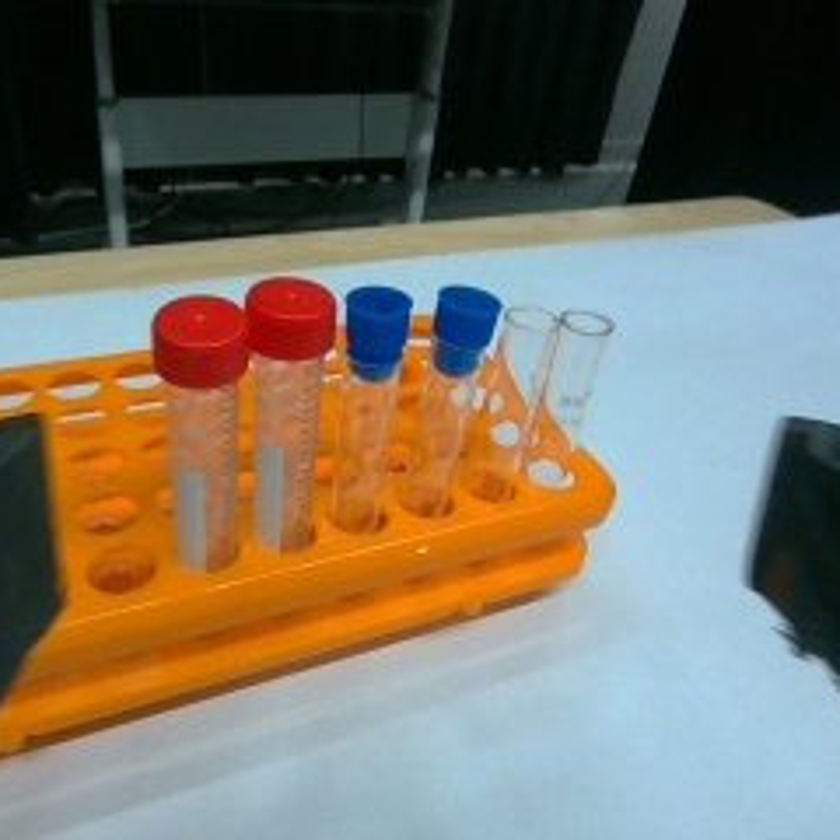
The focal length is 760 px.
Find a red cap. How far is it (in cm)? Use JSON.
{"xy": [201, 344], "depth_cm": 16.2}
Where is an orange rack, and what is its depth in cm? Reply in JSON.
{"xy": [169, 631], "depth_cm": 19.5}
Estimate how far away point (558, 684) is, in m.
0.236
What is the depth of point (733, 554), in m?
0.291
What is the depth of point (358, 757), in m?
0.211
